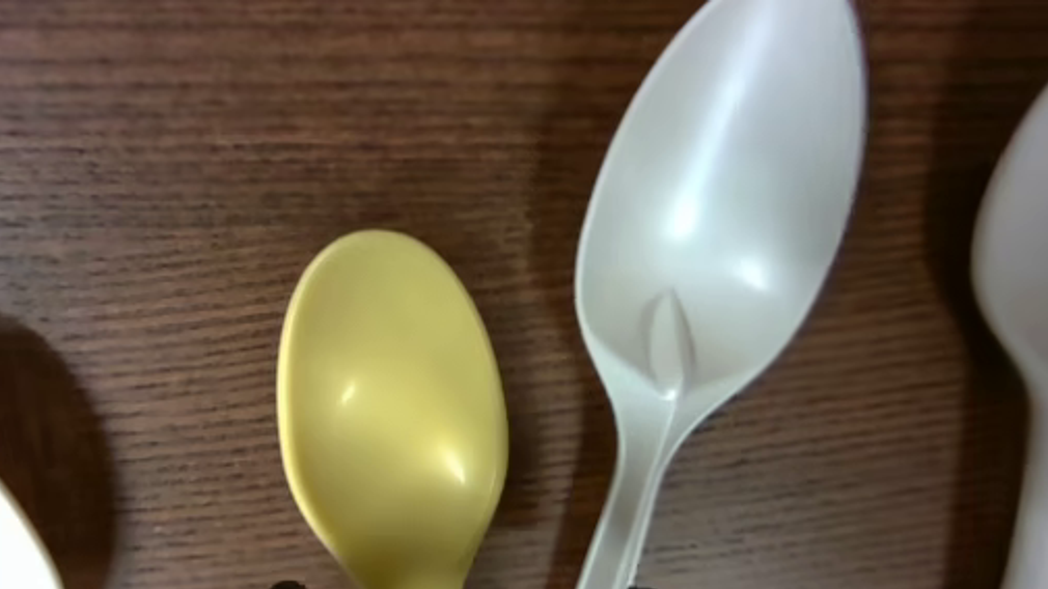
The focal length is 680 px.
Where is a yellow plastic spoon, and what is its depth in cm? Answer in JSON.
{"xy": [391, 390], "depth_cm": 8.7}
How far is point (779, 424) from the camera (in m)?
0.12
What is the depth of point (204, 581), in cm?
10.9
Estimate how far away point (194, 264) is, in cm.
9.9
